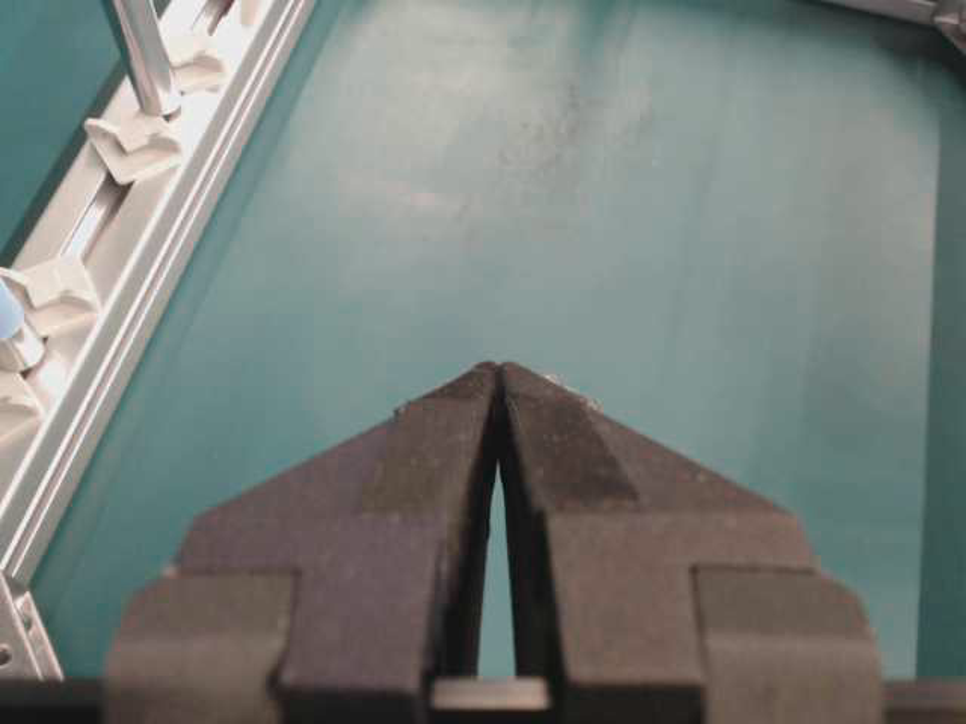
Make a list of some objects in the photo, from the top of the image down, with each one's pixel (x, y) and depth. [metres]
1. metal rod: [135, 23], 0.235 m
2. white plastic bracket: [196, 62], 0.269 m
3. white plastic bracket: [144, 147], 0.256 m
4. metal rail: [133, 243], 0.245 m
5. white plastic bracket: [61, 293], 0.233 m

